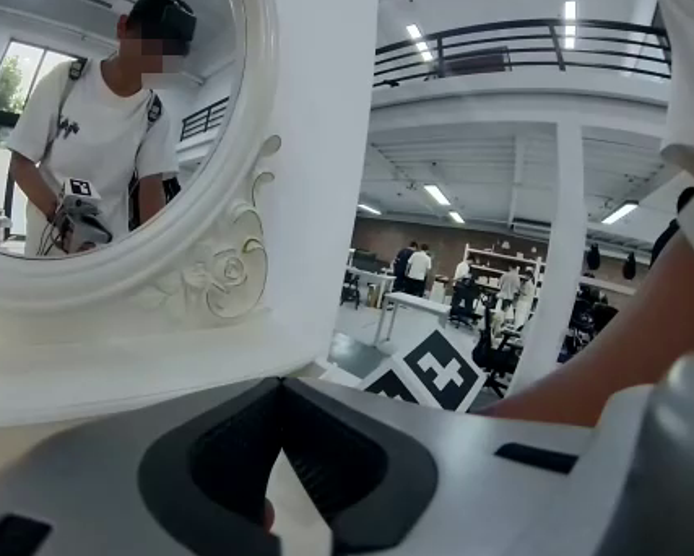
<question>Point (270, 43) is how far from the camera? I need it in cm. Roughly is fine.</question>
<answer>approximately 27 cm</answer>
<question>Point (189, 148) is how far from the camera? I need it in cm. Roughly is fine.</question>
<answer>approximately 26 cm</answer>
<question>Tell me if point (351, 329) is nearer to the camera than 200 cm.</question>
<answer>no</answer>
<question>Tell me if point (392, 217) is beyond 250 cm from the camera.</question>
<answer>yes</answer>
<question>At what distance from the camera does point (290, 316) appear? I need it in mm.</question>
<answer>approximately 523 mm</answer>
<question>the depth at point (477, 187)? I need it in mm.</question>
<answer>approximately 3857 mm</answer>
